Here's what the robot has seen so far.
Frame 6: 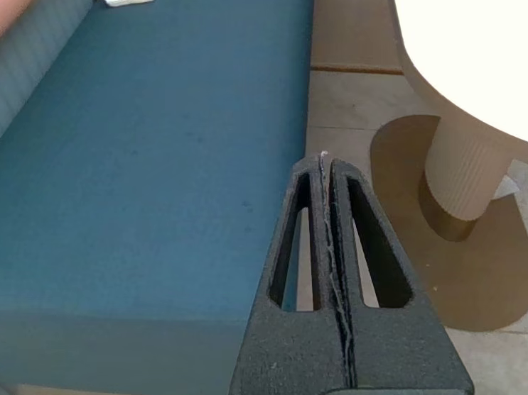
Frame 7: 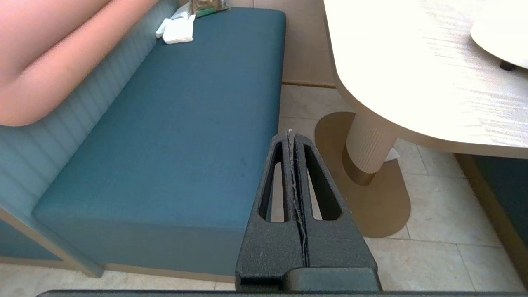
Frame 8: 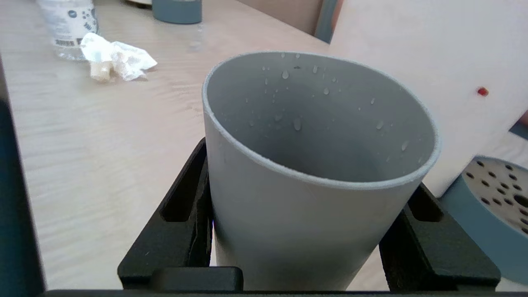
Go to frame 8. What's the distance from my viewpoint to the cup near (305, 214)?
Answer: approximately 2.3in
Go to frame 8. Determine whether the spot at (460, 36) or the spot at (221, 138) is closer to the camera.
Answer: the spot at (221, 138)
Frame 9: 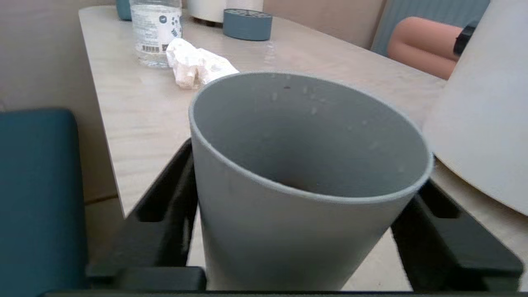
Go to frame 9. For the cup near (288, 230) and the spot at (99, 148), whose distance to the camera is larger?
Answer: the spot at (99, 148)
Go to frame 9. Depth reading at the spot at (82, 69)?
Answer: approximately 34.8in
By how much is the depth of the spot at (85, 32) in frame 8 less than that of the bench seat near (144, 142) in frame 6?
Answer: 13.9in
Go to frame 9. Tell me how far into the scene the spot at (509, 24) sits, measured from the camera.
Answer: approximately 8.4in
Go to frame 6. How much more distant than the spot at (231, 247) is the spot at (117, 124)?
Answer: approximately 6.9in
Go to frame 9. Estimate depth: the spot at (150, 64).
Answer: approximately 16.9in
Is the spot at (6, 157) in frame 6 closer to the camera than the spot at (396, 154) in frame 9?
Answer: nope
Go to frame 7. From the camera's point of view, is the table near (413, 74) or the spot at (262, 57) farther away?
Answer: the spot at (262, 57)
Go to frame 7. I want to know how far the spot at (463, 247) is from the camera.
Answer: approximately 37.2in
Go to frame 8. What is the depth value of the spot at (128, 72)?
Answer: approximately 16.4in
